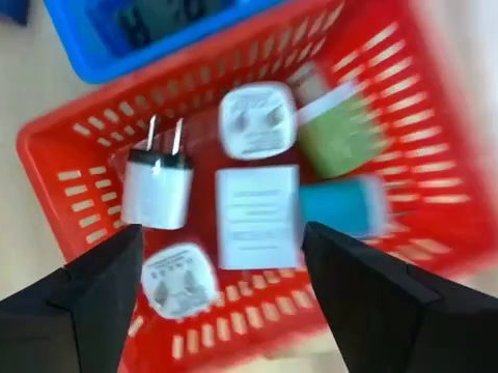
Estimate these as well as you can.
Q: Looking from the light blue charger at <343, 203> in the image, is the red basket at <358, 36> up or down?
A: Up
Q: Relative to the red basket at <358, 36>, is the gripper on the right or the left in this photo?
A: Left
Q: right or left: the white charger at <160, 171> position relative to gripper in the photo?
A: Left
Q: As the camera sees it, how much left or right, up or down, and forward or back does the blue basket at <98, 63> need to travel to get to the red basket at <358, 36>? I need it in centimetres.
A: Right by 10.6 centimetres, then up by 1.6 centimetres, then forward by 1.3 centimetres
